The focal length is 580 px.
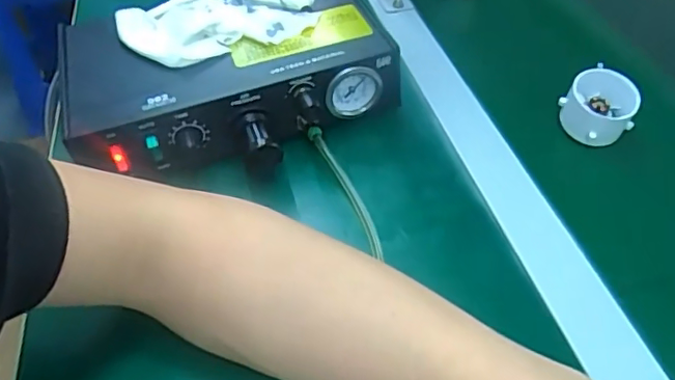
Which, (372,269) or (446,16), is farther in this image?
(446,16)

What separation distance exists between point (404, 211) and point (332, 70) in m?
0.118

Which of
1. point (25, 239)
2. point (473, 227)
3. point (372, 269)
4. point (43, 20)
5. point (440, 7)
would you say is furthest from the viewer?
point (43, 20)

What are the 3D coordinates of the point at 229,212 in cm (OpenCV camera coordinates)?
(-5.8, 1.2, 32.3)

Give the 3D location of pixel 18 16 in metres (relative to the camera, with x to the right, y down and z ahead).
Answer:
(-0.809, -0.445, 1.531)

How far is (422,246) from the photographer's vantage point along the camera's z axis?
391 mm

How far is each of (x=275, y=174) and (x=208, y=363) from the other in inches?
5.72

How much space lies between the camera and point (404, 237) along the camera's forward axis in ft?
1.291

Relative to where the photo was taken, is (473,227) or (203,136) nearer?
(473,227)

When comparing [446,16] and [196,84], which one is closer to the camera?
[196,84]

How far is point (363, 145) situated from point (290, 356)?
19.9 centimetres

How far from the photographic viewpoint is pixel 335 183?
41.5 cm

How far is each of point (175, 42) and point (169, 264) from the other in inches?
8.53

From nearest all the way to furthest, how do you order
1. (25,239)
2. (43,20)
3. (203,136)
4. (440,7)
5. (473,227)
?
(25,239)
(473,227)
(203,136)
(440,7)
(43,20)

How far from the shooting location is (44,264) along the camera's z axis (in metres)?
0.274

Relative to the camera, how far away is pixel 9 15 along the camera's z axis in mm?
1543

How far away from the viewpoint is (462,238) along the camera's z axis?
1.259 feet

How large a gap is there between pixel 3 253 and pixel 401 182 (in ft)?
0.837

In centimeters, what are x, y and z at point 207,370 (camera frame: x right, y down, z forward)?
(-6.8, 9.6, 32.6)

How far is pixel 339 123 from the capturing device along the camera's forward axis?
457mm

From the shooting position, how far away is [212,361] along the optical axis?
327mm

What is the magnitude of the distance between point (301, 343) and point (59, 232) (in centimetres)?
12.3

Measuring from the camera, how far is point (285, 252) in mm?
302
